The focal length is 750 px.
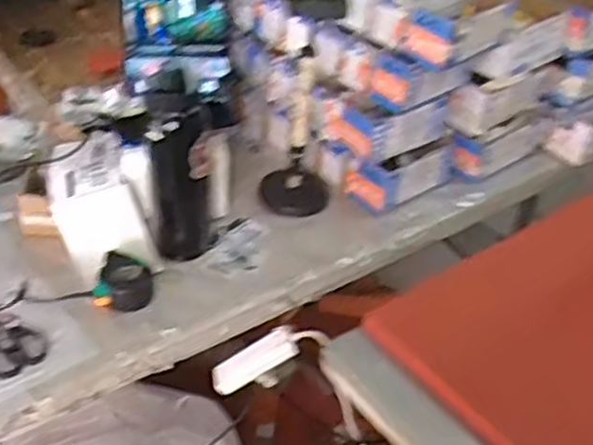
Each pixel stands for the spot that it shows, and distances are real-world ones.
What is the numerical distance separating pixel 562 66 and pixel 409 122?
0.991 feet

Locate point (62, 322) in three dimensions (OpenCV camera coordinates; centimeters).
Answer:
(-28.2, 12.1, 89.7)

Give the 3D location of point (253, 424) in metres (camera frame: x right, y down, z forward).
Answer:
(-0.097, 0.458, 1.690)

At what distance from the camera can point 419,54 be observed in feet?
3.222

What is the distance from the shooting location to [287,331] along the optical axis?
101.1 centimetres

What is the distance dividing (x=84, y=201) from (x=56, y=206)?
0.039m

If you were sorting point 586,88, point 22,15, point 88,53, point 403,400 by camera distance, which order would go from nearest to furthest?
point 403,400, point 586,88, point 88,53, point 22,15

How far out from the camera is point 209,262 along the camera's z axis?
1027 millimetres

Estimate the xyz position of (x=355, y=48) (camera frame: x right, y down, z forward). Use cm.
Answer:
(8.3, -24.6, 105.7)

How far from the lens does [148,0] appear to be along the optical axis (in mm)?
1109

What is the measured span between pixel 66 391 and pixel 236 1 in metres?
0.675

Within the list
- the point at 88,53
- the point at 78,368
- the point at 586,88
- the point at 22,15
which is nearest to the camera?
the point at 78,368

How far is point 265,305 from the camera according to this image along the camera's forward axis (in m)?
0.944

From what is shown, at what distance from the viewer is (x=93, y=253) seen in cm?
100.3

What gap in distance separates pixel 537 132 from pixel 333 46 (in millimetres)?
406

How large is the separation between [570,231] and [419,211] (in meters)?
0.214

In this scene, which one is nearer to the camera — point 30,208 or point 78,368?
point 78,368

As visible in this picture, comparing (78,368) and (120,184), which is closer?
(78,368)

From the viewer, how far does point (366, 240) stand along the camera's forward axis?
1077 millimetres

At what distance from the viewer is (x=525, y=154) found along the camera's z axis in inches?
50.65

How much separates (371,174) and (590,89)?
1.322 ft

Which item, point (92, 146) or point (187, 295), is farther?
point (92, 146)

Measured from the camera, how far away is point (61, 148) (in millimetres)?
1093
